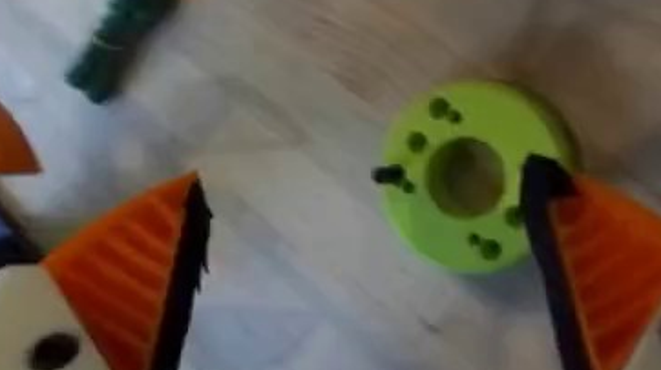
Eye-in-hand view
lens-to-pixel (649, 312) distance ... 169 mm
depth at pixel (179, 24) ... 428 mm
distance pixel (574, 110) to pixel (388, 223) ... 110 mm
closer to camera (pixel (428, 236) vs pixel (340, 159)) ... pixel (428, 236)
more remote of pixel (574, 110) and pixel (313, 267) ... pixel (313, 267)
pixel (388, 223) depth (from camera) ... 353 mm
